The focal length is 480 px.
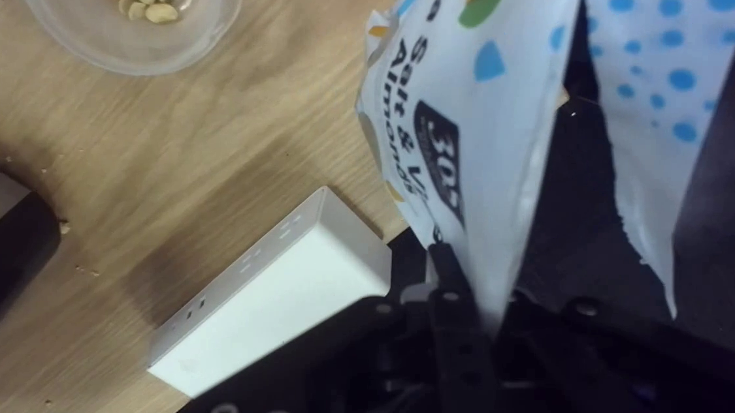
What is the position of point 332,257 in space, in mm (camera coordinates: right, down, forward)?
(-23, 33, 311)

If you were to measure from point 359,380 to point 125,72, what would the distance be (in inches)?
7.94

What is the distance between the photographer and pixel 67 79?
29.7cm

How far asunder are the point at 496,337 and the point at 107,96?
0.951 feet

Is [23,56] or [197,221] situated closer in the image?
[23,56]

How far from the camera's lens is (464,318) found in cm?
11.5

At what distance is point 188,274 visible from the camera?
1.208 ft

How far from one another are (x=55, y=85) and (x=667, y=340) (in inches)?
13.33

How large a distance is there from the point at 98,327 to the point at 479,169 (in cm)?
36.4

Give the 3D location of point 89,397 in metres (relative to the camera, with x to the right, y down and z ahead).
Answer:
(-0.238, 0.165, 0.408)

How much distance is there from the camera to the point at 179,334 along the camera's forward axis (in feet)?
1.107

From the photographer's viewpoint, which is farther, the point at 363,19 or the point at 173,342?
the point at 173,342

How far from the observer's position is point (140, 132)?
31.7cm

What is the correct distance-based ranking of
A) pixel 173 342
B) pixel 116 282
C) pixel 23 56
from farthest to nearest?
pixel 116 282, pixel 173 342, pixel 23 56

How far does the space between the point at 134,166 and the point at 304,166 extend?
0.374 ft

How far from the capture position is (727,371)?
97mm

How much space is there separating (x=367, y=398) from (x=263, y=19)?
0.823 ft

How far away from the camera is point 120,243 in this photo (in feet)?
1.145

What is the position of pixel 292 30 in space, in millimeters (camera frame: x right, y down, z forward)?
(-47, -110, 303)

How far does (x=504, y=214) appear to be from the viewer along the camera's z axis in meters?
0.119

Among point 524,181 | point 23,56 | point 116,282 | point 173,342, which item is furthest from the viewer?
point 116,282

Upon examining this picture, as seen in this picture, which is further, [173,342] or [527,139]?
[173,342]

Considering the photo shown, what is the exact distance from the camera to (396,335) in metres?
0.118
